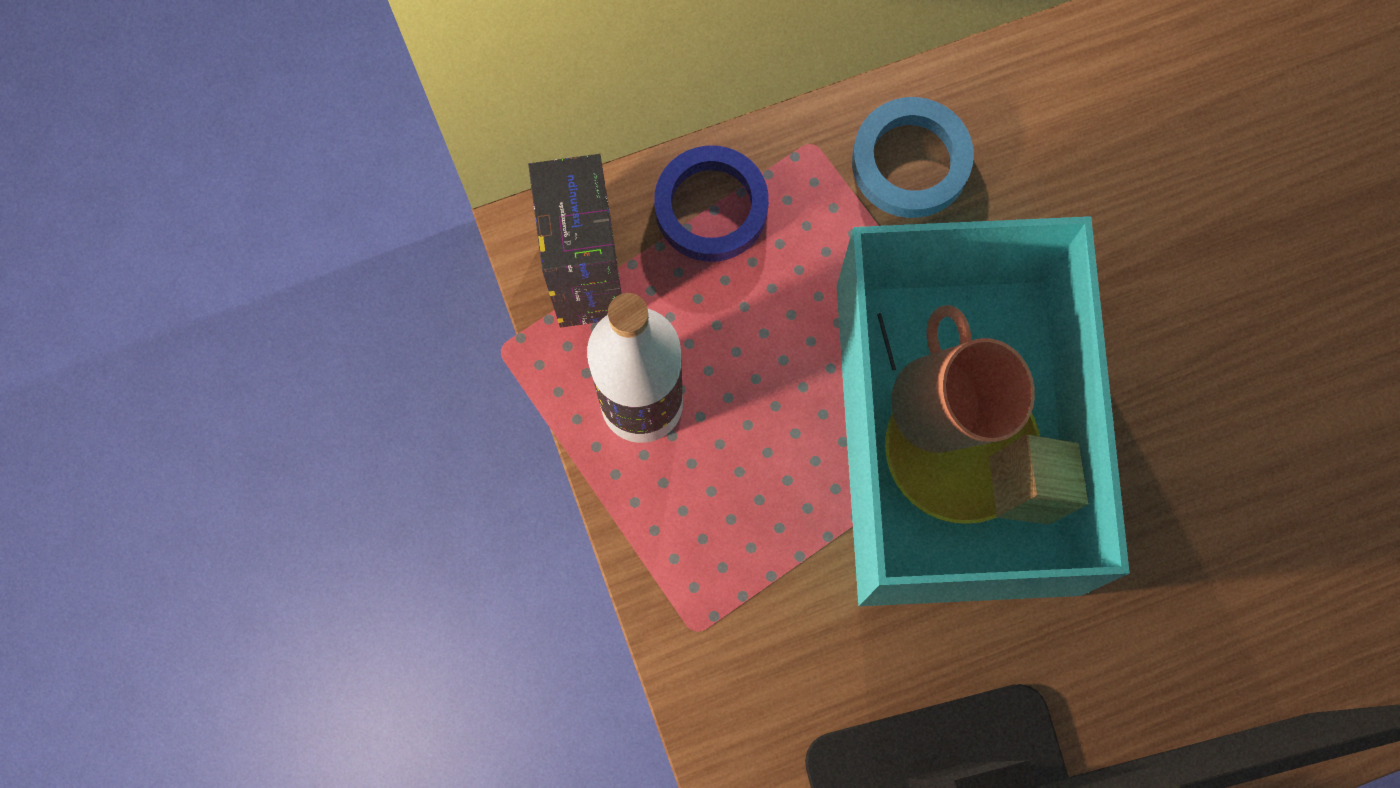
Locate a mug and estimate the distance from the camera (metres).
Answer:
(973,390), 1.447 metres

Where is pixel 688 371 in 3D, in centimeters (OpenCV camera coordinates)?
(-1.1, -2.1, 150.0)

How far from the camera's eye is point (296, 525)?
231.6 centimetres

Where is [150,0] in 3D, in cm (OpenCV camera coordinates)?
(-85.1, -60.9, 250.2)

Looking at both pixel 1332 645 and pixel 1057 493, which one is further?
pixel 1332 645

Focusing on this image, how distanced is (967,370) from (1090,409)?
4.88 inches

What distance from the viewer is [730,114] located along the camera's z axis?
2.335 meters

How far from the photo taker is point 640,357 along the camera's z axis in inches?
49.74

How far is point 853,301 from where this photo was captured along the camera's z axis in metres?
1.377

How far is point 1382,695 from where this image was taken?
1.433m

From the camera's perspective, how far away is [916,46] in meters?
2.346

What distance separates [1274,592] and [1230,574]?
42 mm

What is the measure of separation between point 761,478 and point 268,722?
108.6 cm

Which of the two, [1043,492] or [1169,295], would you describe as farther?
[1169,295]

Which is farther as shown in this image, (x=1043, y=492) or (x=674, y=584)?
(x=674, y=584)

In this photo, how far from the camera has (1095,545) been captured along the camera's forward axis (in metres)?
1.367

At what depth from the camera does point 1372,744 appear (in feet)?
3.113

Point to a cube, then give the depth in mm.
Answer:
[1038,479], 1350 mm

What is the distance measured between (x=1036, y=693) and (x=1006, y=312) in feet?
1.151
